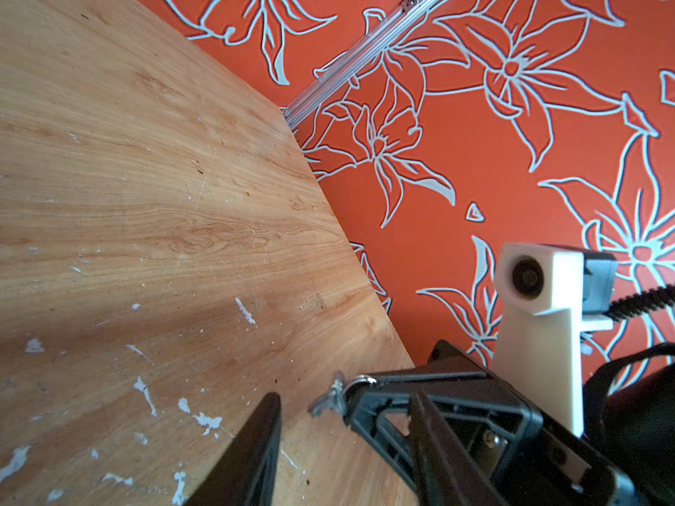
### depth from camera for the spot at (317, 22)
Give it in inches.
21.8 in

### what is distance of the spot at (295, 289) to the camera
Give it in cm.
35.5 cm

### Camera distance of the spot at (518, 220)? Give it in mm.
566 mm

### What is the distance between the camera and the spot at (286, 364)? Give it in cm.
27.7 cm

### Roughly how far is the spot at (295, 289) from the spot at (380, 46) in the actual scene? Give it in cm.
59.7 cm

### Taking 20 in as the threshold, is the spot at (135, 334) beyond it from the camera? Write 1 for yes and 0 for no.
0

